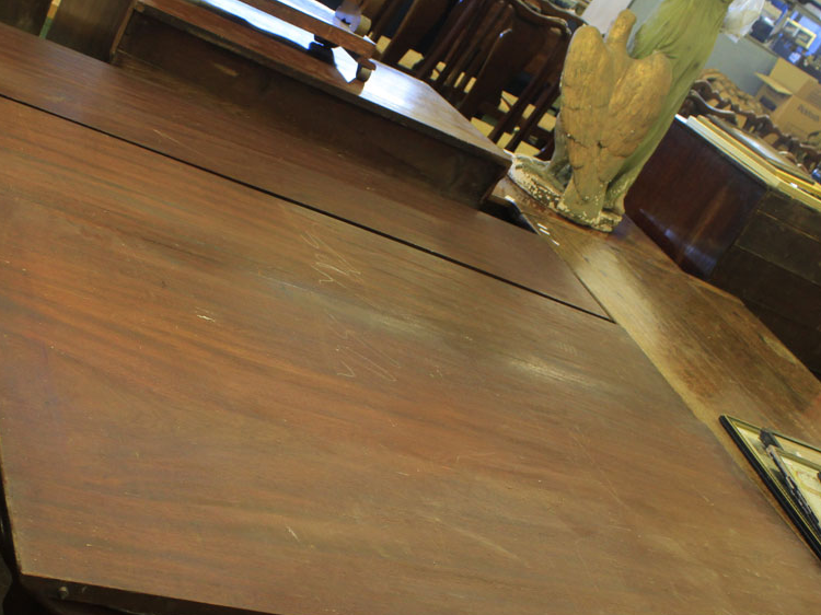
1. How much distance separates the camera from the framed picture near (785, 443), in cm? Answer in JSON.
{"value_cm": 214.9}
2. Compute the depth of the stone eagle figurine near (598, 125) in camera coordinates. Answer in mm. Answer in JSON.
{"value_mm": 2709}
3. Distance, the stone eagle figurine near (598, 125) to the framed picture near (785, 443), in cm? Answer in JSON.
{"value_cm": 85.3}
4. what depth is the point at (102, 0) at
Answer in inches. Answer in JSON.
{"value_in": 89.2}
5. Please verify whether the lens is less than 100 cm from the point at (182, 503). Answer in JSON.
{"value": false}
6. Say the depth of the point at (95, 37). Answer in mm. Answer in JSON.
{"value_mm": 2319}
